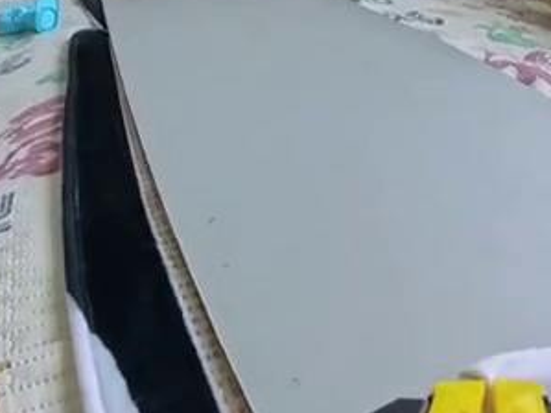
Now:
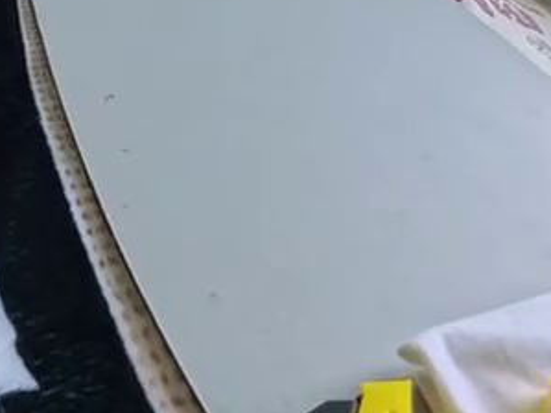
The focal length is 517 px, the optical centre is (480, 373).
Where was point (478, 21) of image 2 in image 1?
[548, 100]
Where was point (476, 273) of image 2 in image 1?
[533, 342]
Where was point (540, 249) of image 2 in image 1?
out of view
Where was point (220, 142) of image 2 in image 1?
[303, 251]
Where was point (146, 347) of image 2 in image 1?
out of view
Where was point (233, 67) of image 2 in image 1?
[315, 183]
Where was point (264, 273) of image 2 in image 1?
[338, 358]
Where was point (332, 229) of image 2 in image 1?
[399, 316]
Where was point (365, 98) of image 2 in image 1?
[434, 195]
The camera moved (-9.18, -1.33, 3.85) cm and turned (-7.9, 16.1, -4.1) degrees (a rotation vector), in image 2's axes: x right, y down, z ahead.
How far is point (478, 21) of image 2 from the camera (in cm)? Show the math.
Match in image 1: (548, 100)
Lens distortion: too large to triangulate
Depth by eye: about 104.4 cm
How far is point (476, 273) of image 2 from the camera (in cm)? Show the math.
Match in image 1: (533, 342)
Lens distortion: small
With the camera's turn undone = (533, 342) rotated by (7.9, -16.1, 4.1) degrees = (391, 267)
Shift in x = 391 - 476 = -85 px
Pixels from centre = 391 - 480 = -89 px
Depth = (focal length * move right - pixels from centre * move ahead) / shift = (517 * (-9.18) - (-89) * 3.85) / (-85) = (-4746.06 - (-342.65)) / (-85) = -4403.41 / (-85) = 51.8 cm
